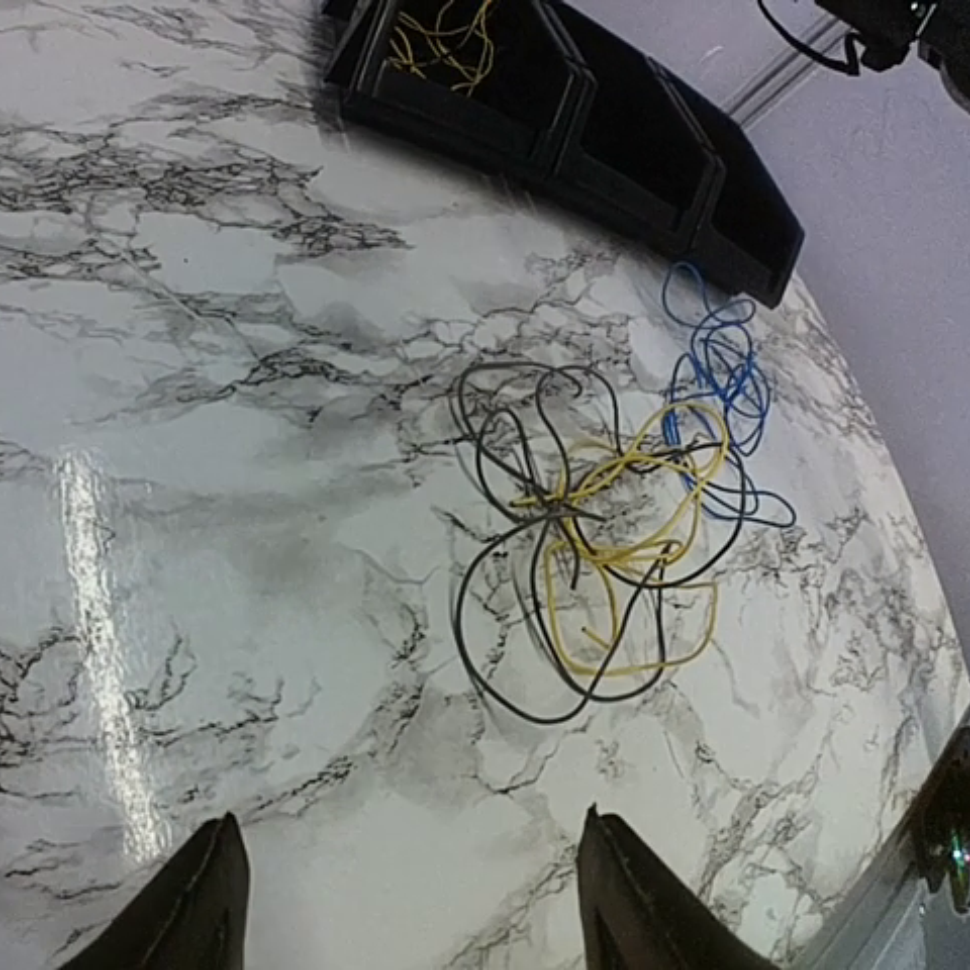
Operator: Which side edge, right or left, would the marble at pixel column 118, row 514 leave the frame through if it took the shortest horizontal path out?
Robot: left
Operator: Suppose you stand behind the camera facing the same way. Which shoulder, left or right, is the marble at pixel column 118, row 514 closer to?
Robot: left
